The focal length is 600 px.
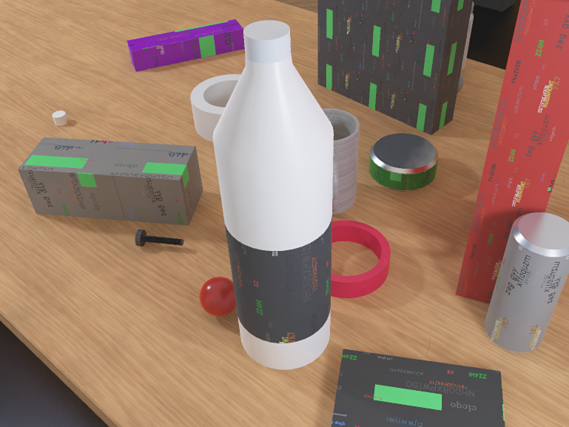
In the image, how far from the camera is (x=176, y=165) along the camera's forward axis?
687mm

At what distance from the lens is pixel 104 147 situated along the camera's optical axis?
0.720m

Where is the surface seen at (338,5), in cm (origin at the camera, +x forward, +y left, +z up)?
(84.1, -7.6, 29.2)

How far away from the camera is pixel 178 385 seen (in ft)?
1.797

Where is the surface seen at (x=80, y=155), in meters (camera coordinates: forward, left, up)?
(0.710, 0.242, 0.069)

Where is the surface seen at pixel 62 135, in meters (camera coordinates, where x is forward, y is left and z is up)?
(0.873, 0.323, 0.114)

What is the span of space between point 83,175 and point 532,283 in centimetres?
48.4

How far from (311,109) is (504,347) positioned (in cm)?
30.8

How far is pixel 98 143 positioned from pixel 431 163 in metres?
0.406

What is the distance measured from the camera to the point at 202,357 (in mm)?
571

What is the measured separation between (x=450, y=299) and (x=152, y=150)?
0.378 metres

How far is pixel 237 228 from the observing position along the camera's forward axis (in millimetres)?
455

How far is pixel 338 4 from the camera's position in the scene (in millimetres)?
839

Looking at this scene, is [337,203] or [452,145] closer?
[337,203]

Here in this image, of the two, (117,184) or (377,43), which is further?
(377,43)

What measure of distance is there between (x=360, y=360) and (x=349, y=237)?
171 millimetres

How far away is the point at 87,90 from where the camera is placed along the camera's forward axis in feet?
3.179

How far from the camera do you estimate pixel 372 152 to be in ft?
2.467

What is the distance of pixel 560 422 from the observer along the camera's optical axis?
0.506 meters

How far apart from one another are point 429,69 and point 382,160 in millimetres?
146
